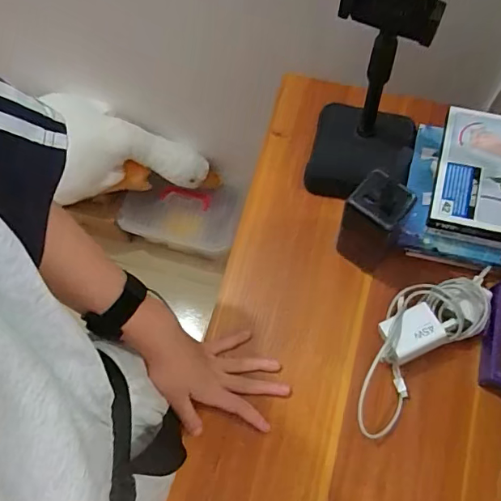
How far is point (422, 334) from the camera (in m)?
0.491
